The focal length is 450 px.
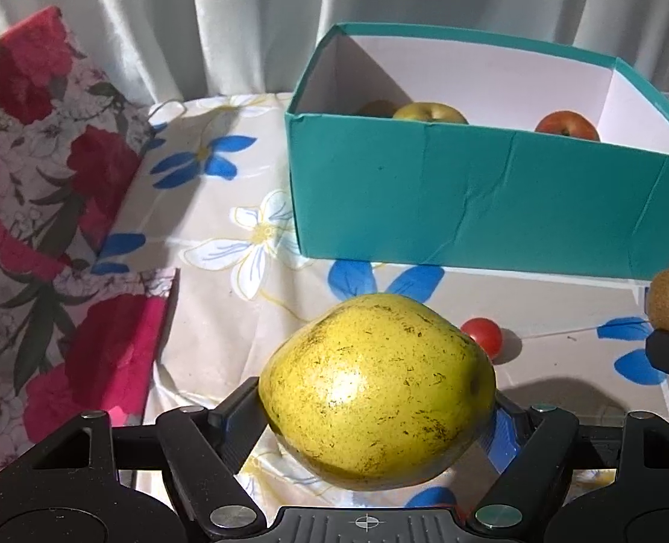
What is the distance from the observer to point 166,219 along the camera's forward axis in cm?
35.5

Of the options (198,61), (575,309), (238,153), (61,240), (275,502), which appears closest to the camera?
(275,502)

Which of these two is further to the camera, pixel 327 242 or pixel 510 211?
pixel 327 242

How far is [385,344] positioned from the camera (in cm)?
10.6

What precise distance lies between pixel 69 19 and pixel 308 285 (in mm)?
460

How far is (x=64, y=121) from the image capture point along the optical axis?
0.319 m

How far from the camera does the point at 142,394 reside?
0.783ft

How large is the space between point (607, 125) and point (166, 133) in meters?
0.472

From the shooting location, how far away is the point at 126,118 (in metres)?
0.403

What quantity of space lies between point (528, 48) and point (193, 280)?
35.9 cm

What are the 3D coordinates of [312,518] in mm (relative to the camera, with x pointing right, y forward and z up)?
(-4, 62, -38)

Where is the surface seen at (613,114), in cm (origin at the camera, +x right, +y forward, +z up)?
(27.5, 36.9, 15.9)

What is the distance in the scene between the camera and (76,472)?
0.067 meters

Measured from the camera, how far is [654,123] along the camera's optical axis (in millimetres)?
296

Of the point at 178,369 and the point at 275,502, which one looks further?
the point at 178,369

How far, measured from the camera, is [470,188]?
0.253m

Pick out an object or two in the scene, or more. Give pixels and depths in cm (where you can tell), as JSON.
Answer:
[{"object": "teal box", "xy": [485, 205], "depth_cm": 26.0}, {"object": "floral tablecloth", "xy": [219, 313], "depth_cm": 28.3}, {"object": "yellow pear", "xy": [376, 391], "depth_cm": 10.0}, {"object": "green apple", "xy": [429, 112]}]

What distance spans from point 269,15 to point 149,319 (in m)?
0.352
